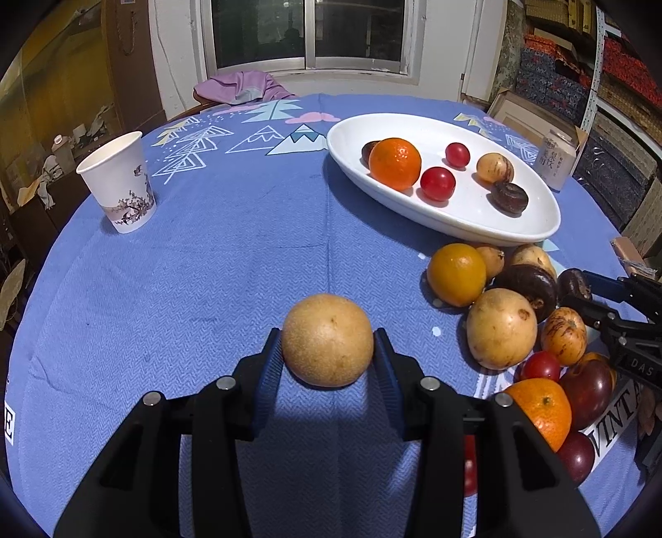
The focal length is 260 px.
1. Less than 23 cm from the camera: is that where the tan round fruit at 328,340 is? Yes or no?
Yes.
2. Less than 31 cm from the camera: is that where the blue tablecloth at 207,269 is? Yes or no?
Yes.
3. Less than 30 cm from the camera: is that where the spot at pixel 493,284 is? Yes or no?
Yes.
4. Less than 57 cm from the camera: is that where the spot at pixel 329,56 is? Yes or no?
No.
